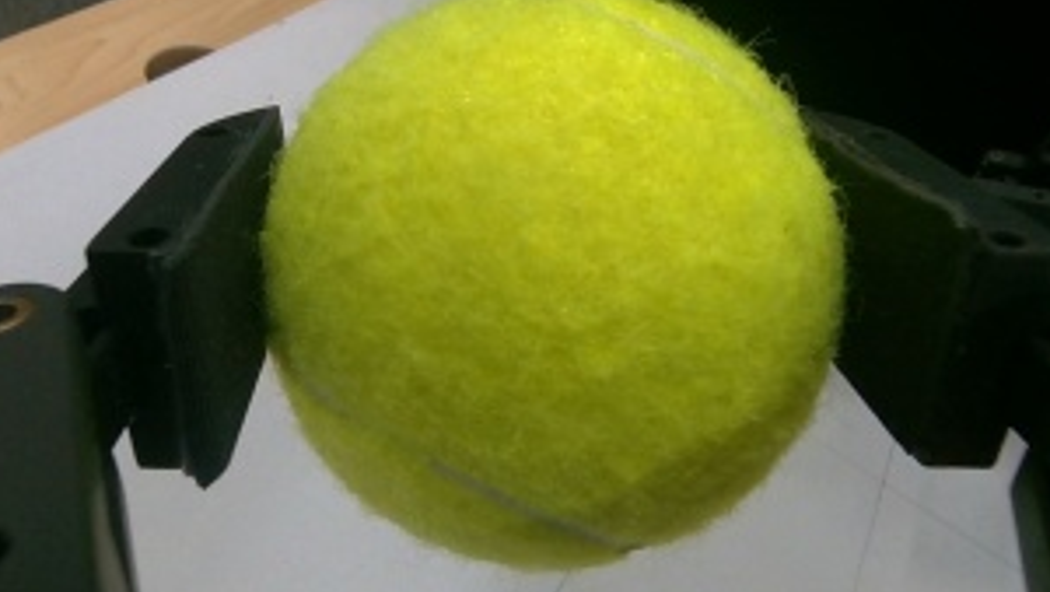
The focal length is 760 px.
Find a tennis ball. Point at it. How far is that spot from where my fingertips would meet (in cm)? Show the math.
Where the fingertips would meet: at (519, 195), depth ≈ 10.8 cm
Tennis ball: at (551, 239), depth ≈ 7.6 cm
Forward = object depth − fingertip depth = 7.6 − 10.8 = -3.2 cm
Right of the fingertips ≈ 0.2 cm
Down from the fingertips ≈ 0.6 cm
Total distance = √(forward² + right² + down²) = √((-3.2)² + 0.2² + 0.6²) = 3.3 cm
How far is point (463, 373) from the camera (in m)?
0.08
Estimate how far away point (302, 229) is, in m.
0.09
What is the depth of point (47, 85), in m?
0.41
